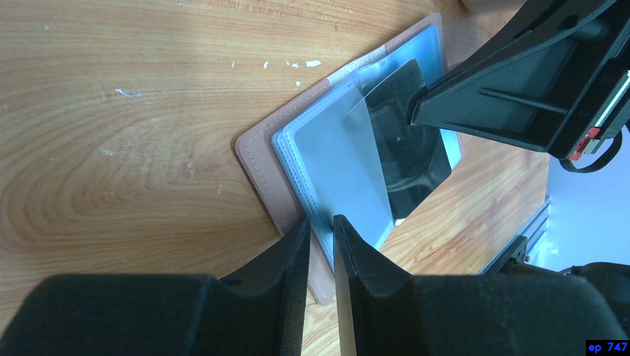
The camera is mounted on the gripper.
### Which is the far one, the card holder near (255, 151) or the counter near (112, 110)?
The card holder

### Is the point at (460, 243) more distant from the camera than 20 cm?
Yep

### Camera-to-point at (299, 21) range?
13.7 cm

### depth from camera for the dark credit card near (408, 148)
19.5 cm

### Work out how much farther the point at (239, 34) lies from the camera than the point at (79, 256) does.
2.6 cm

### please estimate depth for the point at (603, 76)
15.9 cm

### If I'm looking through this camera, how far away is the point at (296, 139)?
13.8 cm

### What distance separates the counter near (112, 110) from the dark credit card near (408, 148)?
15.3 cm

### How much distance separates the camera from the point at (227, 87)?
11.8 cm

